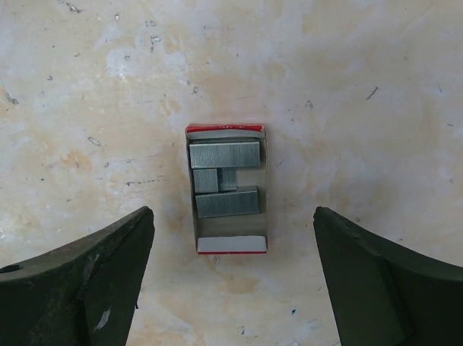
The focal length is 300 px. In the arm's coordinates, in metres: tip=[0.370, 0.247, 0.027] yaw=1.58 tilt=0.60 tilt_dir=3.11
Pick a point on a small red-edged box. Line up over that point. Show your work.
Small red-edged box: pixel (226, 154)
Spot straight below the gripper: (235, 210)
Gap right in the picture ≈ -0.005 m
Gap up in the picture ≈ 0.029 m
Picture right, in the arm's axes = (cos(yaw), sin(yaw)) = (cos(1.58), sin(1.58)) = (-0.009, 1.000)
Picture up, in the arm's axes = (-sin(yaw), cos(yaw)) = (-1.000, -0.009)
Move = gap right * picture right + gap up * picture up = -0.005 * (-0.009, 1.000) + 0.029 * (-1.000, -0.009) = (-0.029, -0.005) m
New position = tip + move = (0.370, 0.247) + (-0.029, -0.005) = (0.341, 0.242) m
Length of the move = sqrt((-0.029)^2 + (-0.005)^2) = 0.029 m
Lined up before the move (within 0.02 m)? 0.029 >= 0.02, so no
